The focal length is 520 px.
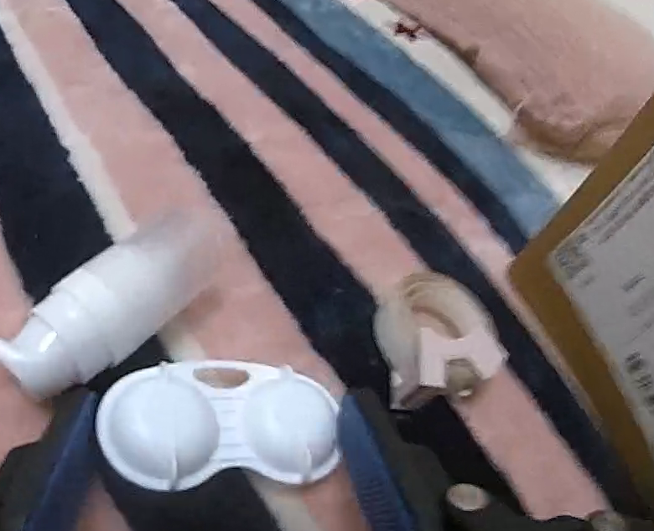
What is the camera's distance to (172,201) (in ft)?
0.533

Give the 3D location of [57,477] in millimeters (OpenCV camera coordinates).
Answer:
(-47, 39, 78)

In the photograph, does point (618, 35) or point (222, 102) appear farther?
point (618, 35)

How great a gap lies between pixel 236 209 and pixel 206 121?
0.051 metres

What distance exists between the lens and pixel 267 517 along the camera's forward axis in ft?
0.364

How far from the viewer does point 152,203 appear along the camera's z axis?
0.518 feet

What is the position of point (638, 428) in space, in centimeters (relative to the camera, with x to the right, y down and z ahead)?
(13.1, 6.4, 17.6)

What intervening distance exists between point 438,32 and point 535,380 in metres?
0.307

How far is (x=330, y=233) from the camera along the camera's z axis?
0.187m

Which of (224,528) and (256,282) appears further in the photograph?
(256,282)

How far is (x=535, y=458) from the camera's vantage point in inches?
6.29

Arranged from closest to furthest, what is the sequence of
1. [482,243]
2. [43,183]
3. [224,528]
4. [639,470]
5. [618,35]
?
[224,528] → [43,183] → [639,470] → [482,243] → [618,35]

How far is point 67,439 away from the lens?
8.8 cm

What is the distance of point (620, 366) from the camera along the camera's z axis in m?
0.181

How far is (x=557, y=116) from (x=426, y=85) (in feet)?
0.317

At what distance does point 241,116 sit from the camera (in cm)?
21.2

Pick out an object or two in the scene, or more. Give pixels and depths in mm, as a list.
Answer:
- pink pillow [541,41]: 344 mm
- white pump bottle [109,306]: 108 mm
- tape dispenser [437,339]: 152 mm

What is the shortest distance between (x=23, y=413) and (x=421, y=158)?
0.697ft
